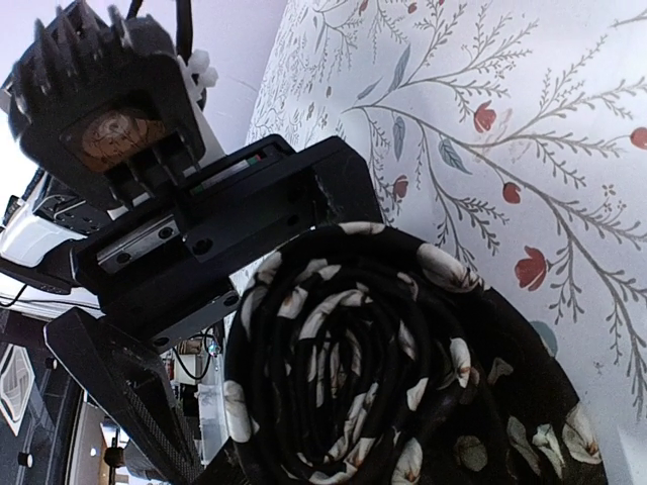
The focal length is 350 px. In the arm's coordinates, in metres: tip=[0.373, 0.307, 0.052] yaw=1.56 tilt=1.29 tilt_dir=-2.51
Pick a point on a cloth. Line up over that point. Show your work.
Cloth: pixel (380, 368)
Spot straight below the gripper: (434, 406)
Gap right in the picture: about 0.030 m (measured parallel to the ground, though from here the point appears left of the landing spot)
Gap up in the picture: about 0.012 m
Picture right, in the arm's axes = (cos(yaw), sin(yaw)) = (cos(1.56), sin(1.56)) = (0.011, 1.000)
Picture up, in the arm's axes = (-sin(yaw), cos(yaw)) = (-1.000, 0.011)
Move = gap right * picture right + gap up * picture up = 0.030 * (0.011, 1.000) + 0.012 * (-1.000, 0.011) = (-0.012, 0.030) m
Target = tip + move = (0.373, 0.307) + (-0.012, 0.030) = (0.361, 0.337) m
Length of the move = sqrt((-0.012)^2 + 0.030^2) = 0.032 m
Lined up already (within 0.02 m)? 0.032 >= 0.02, so no
